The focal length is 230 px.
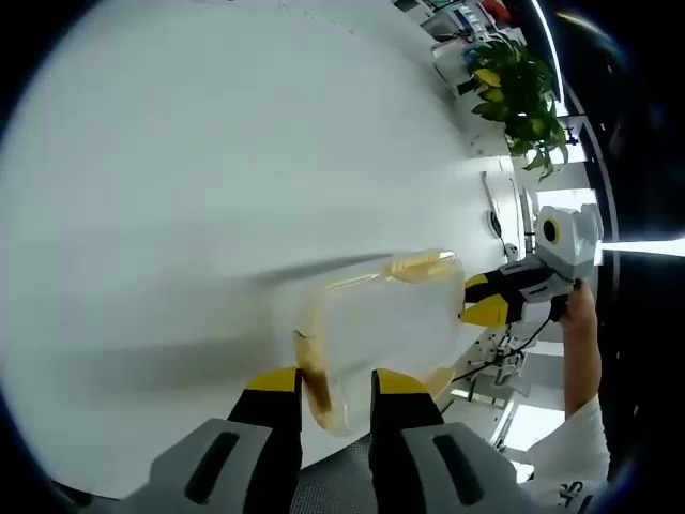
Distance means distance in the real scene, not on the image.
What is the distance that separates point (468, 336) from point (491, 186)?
0.51m

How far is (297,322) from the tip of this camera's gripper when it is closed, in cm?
6.2

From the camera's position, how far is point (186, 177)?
124 millimetres

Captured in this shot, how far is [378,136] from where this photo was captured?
0.800 ft

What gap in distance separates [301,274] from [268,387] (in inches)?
4.21

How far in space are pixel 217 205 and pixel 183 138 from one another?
0.206ft

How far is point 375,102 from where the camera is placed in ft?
0.80

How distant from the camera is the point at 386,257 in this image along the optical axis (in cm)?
24.6

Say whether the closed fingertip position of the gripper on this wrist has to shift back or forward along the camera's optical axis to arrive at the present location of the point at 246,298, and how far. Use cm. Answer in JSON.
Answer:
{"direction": "forward", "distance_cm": 2.9}

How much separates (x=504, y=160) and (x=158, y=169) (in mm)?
1466

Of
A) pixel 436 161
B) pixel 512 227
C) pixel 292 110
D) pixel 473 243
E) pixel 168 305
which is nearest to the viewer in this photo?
pixel 168 305

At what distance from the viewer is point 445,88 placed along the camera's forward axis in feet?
1.47

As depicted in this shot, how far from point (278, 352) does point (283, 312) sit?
0.110ft

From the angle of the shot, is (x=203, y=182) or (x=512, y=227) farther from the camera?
(x=512, y=227)

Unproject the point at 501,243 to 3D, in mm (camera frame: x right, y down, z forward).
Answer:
(555, -72, 630)

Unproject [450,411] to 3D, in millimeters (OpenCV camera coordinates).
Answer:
(1395, 1852, 2164)

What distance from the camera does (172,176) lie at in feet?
0.39

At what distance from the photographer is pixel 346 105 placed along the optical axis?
0.702 ft

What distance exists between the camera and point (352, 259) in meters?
0.21

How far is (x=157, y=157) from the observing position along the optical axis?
10.8 cm

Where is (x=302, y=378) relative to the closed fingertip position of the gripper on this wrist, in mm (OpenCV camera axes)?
(-17, 10, -16)

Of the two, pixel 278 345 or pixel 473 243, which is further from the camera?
pixel 473 243

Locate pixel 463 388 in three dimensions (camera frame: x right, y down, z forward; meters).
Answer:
(1.741, 1.725, 2.475)

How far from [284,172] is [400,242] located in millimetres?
156

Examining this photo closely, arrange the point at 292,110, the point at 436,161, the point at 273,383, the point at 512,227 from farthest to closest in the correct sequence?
1. the point at 512,227
2. the point at 436,161
3. the point at 292,110
4. the point at 273,383

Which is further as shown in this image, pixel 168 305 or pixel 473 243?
pixel 473 243

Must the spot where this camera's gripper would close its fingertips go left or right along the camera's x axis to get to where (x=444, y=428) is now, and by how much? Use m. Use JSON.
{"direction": "right", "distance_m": 0.039}
